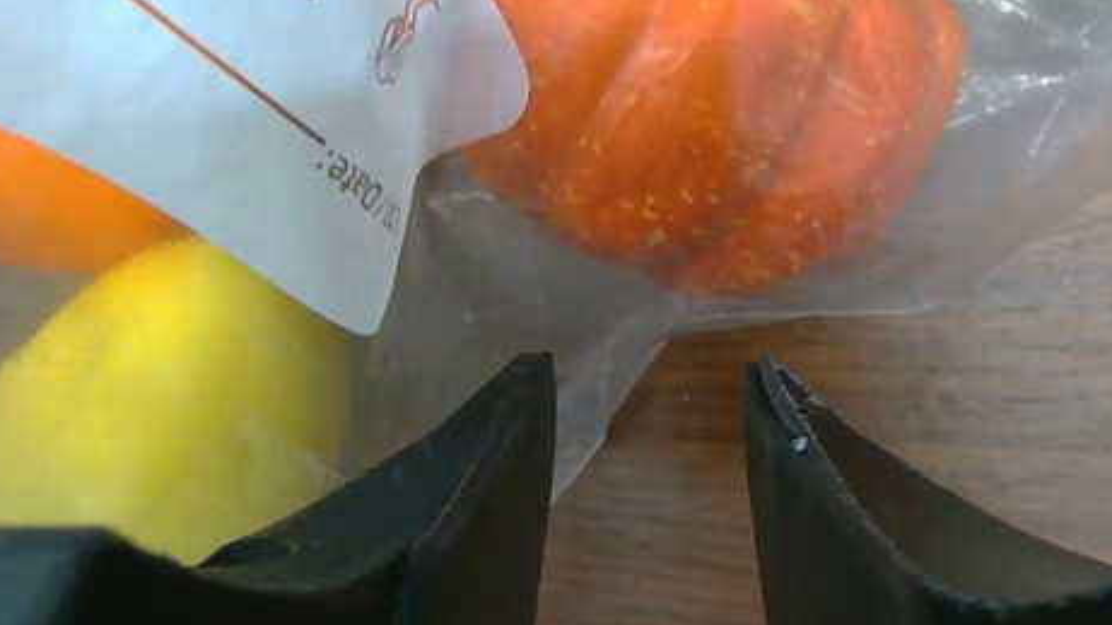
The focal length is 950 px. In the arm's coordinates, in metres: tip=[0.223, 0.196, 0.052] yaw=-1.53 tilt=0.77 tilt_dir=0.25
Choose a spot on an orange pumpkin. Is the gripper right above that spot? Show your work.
Orange pumpkin: pixel (744, 59)
Where the gripper would land: (686, 325)
Offset right in the picture ≈ 0.018 m
Offset up in the picture ≈ 0.046 m
Picture right, in the arm's axes = (cos(yaw), sin(yaw)) = (cos(-1.53), sin(-1.53)) = (0.041, -0.999)
Picture up, in the arm's axes = (-sin(yaw), cos(yaw)) = (0.999, 0.041)
Move = offset right × picture right + offset up × picture up = 0.018 × (0.041, -0.999) + 0.046 × (0.999, 0.041) = (0.047, -0.016) m
Target = tip + move = (0.223, 0.196) + (0.047, -0.016) = (0.270, 0.180) m
Length of the move = √(0.047² + (-0.016)²) = 0.050 m
Lined up (within 0.02 m)? 0.050 ≥ 0.02, so no
